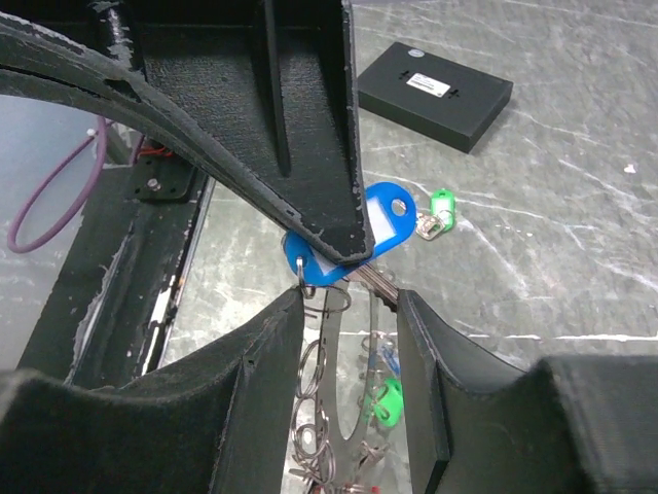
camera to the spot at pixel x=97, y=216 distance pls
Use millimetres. 489 mm.
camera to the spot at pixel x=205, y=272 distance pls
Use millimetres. 438 mm.
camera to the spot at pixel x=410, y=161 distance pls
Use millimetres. 473 mm.
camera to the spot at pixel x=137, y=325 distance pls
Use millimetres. 417 mm.
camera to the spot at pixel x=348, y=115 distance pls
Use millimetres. 135 mm.
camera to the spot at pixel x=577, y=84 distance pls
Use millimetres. 497 mm.
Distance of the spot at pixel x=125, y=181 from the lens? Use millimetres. 510 mm.
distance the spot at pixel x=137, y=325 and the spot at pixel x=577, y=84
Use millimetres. 538 mm.
